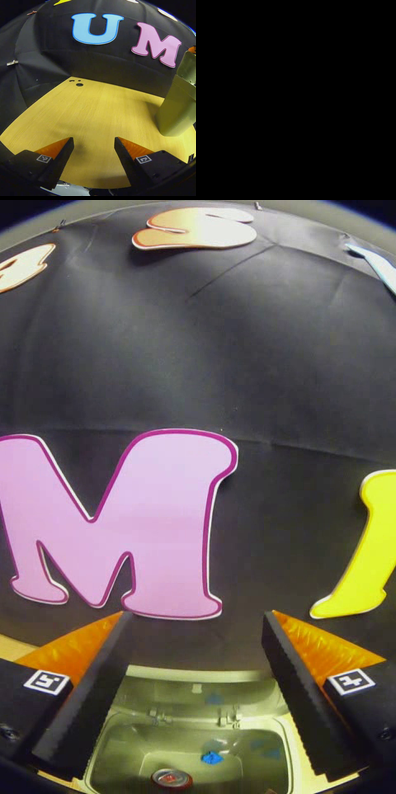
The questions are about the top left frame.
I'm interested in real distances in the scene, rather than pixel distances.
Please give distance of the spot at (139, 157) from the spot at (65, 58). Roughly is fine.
about 0.72 metres
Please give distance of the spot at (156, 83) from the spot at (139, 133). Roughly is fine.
about 0.48 metres
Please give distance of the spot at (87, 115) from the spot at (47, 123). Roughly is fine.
about 0.18 metres
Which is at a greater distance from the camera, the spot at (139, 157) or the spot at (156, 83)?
the spot at (156, 83)
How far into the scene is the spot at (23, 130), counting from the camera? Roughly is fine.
about 0.22 metres
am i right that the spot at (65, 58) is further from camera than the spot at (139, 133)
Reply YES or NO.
YES
